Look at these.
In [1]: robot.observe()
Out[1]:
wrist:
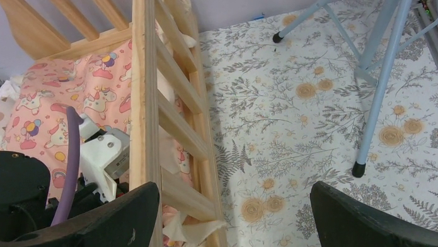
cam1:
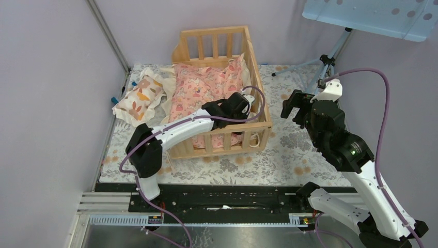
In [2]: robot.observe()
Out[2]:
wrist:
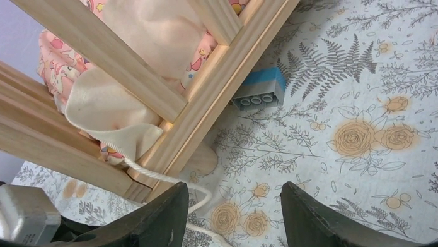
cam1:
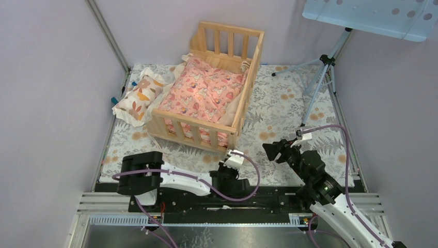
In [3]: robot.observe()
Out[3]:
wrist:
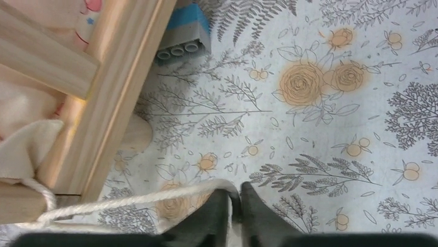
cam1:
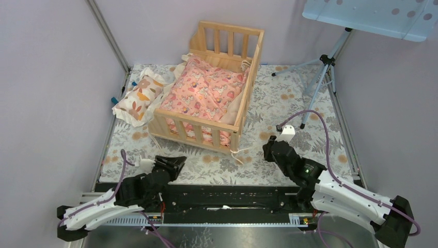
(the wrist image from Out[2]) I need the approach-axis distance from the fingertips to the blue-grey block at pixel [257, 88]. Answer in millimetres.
~203 mm
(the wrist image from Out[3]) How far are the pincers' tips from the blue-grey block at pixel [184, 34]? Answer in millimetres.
~187 mm
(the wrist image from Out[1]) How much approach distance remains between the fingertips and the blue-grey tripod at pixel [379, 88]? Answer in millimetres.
~244 mm
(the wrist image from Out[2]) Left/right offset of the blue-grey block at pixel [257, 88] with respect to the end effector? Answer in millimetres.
28 mm right
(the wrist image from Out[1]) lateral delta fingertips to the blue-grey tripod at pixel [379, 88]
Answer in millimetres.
208 mm right
